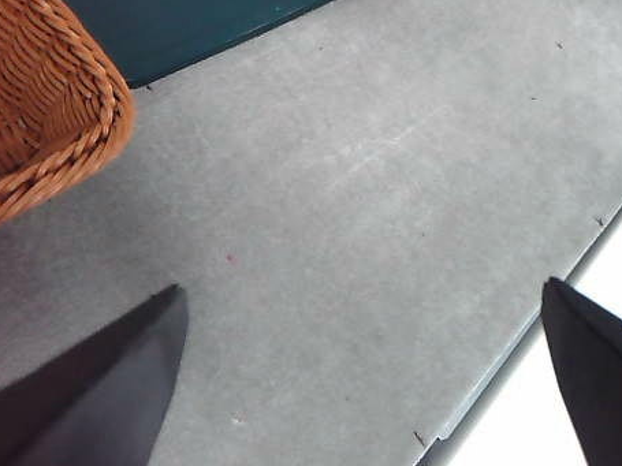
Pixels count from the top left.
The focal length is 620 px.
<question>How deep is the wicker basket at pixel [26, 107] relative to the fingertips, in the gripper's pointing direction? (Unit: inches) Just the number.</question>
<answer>7.6</answer>
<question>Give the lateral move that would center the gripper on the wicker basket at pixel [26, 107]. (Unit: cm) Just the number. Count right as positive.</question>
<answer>-17.0</answer>
